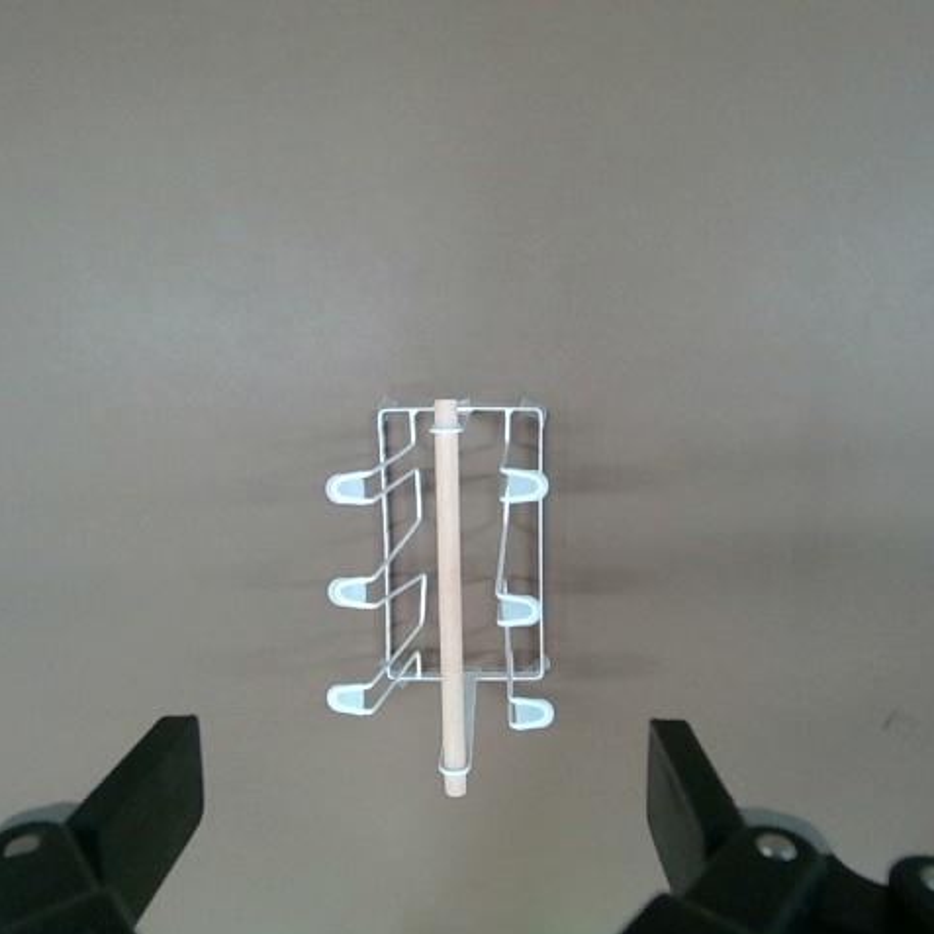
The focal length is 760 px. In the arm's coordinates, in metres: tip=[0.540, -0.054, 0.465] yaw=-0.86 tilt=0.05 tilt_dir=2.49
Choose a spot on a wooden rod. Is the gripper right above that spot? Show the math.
Wooden rod: pixel (447, 406)
Spot straight below the gripper: (486, 498)
Gap right in the image ≈ -0.017 m
Gap up in the image ≈ 0.077 m
Image right, in the arm's axes = (cos(yaw), sin(yaw)) = (cos(-0.86), sin(-0.86)) = (0.652, -0.758)
Image up, in the arm's axes = (-sin(yaw), cos(yaw)) = (0.758, 0.652)
Move = gap right × image right + gap up × image up = -0.017 × (0.652, -0.758) + 0.077 × (0.758, 0.652) = (0.047, 0.063) m
Goal = tip + move = (0.540, -0.054) + (0.047, 0.063) = (0.587, 0.009) m
Distance to move = √(0.047² + 0.063²) = 0.079 m
Lined up (within 0.02 m)? 0.079 ≥ 0.02, so no
